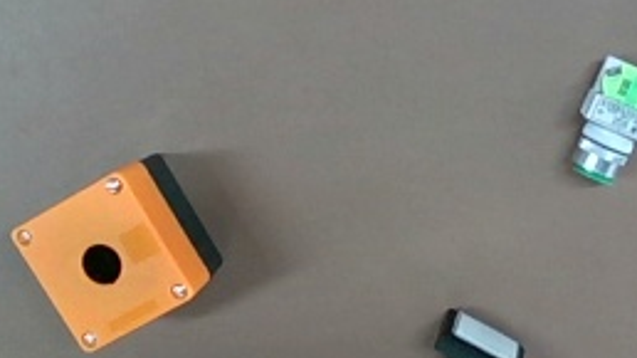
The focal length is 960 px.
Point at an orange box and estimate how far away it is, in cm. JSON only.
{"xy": [117, 253], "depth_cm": 50.3}
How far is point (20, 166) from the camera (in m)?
0.557
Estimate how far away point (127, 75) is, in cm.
54.2
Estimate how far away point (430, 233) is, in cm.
54.8
